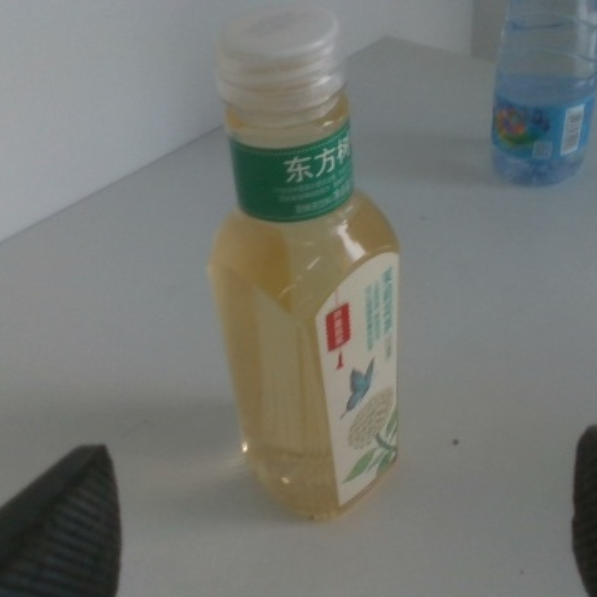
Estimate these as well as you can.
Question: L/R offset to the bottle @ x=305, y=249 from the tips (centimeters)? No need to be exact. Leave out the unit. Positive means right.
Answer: -1

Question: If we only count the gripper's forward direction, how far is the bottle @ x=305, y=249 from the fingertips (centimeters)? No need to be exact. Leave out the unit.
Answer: 13

